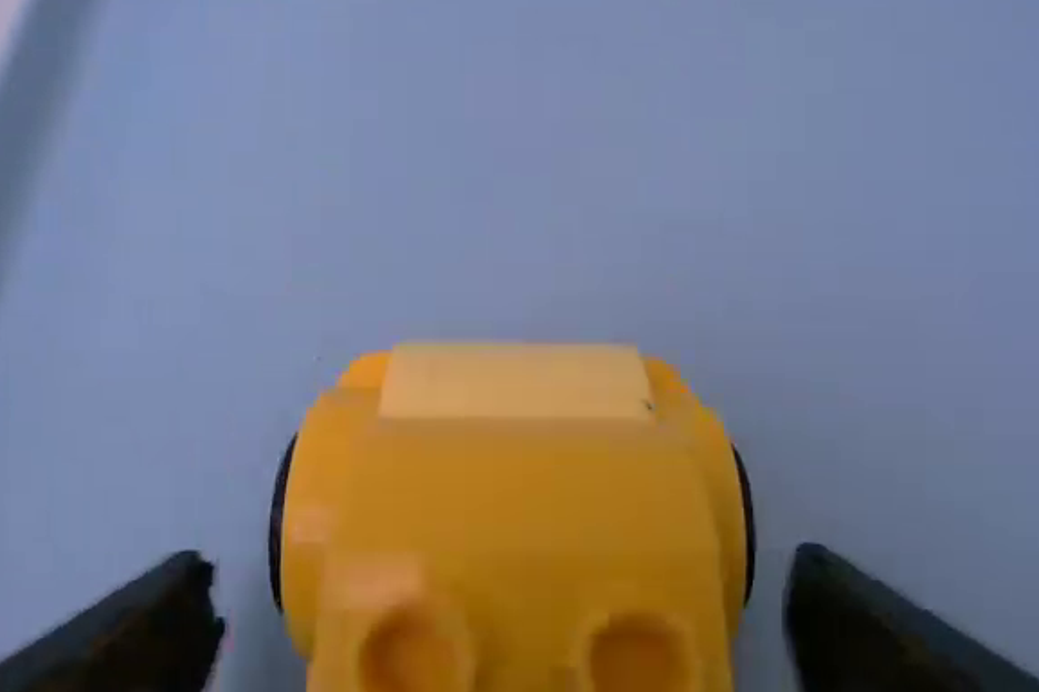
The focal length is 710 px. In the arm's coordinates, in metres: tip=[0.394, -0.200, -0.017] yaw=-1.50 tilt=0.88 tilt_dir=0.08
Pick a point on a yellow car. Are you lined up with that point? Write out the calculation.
Yellow car: at (523, 500)
Going straight down, the gripper lands at: (500, 588)
Error right in the picture ≈ 0.004 m
Error up in the picture ≈ 0.008 m
Picture right, in the arm's axes = (cos(yaw), sin(yaw)) = (cos(-1.50), sin(-1.50)) = (0.071, -0.997)
Picture up, in the arm's axes = (-sin(yaw), cos(yaw)) = (0.997, 0.071)
Move = error right × picture right + error up × picture up = 0.004 × (0.071, -0.997) + 0.008 × (0.997, 0.071) = (0.008, -0.003) m
New position = tip + move = (0.394, -0.200) + (0.008, -0.003) = (0.402, -0.203) m
Length of the move = √(0.008² + (-0.003)²) = 0.009 m
Lined up (within 0.02 m)? 0.009 < 0.02, so yes
